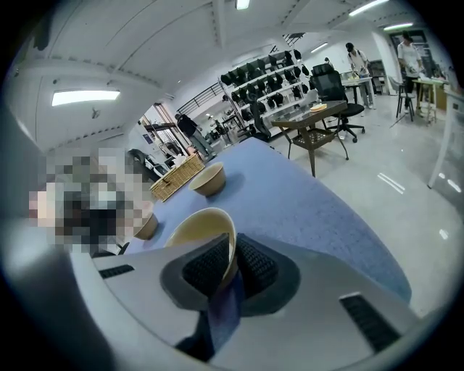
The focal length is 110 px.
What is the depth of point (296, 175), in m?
0.190
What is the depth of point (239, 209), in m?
0.201
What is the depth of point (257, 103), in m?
1.376
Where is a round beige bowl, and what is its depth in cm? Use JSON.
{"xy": [210, 180], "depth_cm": 25.9}
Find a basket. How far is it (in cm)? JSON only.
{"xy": [179, 175], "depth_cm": 54.0}
